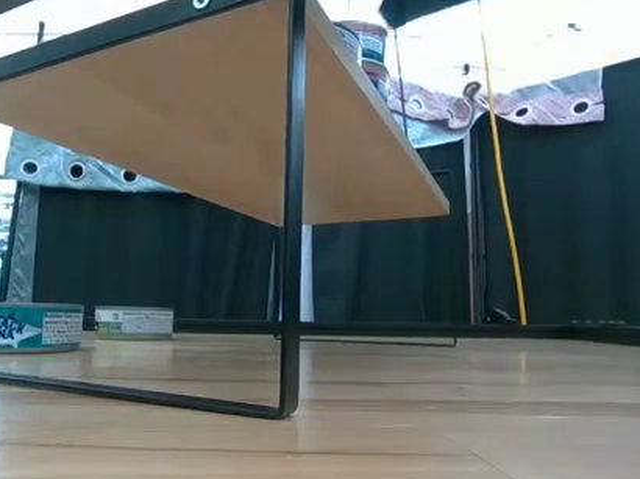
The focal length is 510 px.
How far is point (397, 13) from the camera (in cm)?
26.4
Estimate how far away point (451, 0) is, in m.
0.256
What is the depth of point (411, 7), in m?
0.257
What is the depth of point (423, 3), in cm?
25.4
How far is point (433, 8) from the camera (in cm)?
26.1
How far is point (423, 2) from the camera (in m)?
0.251
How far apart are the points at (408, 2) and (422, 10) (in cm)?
0.9
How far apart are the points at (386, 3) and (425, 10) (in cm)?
2.0
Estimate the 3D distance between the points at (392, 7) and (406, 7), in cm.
0.9
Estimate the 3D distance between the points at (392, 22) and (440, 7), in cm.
2.4
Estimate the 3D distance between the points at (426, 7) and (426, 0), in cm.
0.8
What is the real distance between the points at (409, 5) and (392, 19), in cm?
1.2
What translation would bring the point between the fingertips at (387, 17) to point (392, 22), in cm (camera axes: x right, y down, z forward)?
0.1, 0.5, -0.6
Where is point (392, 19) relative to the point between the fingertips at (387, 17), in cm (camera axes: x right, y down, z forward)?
0.1, 0.4, -0.7
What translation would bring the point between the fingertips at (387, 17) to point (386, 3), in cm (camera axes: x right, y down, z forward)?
-0.3, -0.4, -0.7
